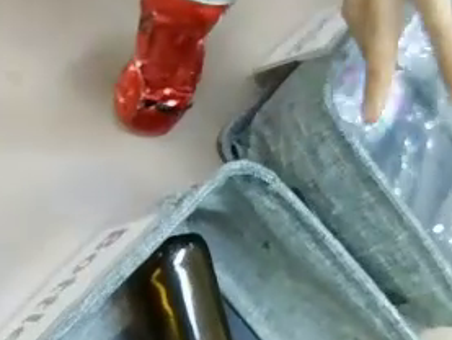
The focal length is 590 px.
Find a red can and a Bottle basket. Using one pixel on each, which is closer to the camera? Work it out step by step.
Red can: at (170, 44), depth ≈ 33.9 cm
Bottle basket: at (297, 322), depth ≈ 40.3 cm
Depths: 33.9 < 40.3
Closer: red can
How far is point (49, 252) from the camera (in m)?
0.365
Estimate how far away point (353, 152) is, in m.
0.347
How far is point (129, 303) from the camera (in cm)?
36.5
